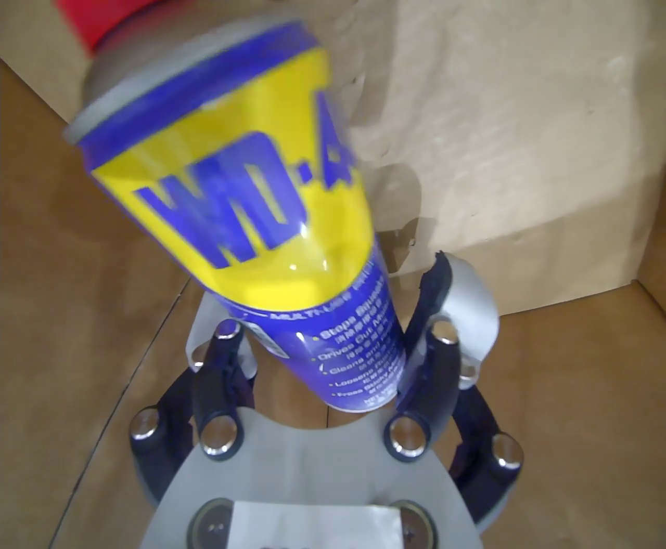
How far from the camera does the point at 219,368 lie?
7.7 cm

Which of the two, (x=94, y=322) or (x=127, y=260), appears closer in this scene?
(x=94, y=322)

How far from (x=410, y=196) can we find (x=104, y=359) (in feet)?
0.443

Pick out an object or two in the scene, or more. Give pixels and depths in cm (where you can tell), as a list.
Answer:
- red cap [100,14]
- box floor [79,311]: 8.3 cm

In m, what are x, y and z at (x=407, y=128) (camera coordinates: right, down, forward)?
(0.032, -0.050, 0.090)

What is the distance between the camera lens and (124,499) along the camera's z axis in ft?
0.247

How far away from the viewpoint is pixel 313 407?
0.170 meters

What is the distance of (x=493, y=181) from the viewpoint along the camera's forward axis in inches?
3.91

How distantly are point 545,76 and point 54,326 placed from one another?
0.588ft

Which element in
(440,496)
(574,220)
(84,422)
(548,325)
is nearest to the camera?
(440,496)

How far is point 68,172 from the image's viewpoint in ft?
0.330

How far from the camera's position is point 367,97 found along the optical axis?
0.277ft

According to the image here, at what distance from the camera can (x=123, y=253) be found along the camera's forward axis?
10.7 cm

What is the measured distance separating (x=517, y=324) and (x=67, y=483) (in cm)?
22.3

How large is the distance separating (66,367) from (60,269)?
3.4 centimetres

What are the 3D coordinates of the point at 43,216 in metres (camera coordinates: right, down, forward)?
(-0.103, -0.018, 0.086)

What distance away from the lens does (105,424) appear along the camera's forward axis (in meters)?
0.079

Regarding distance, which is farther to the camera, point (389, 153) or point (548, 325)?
point (548, 325)
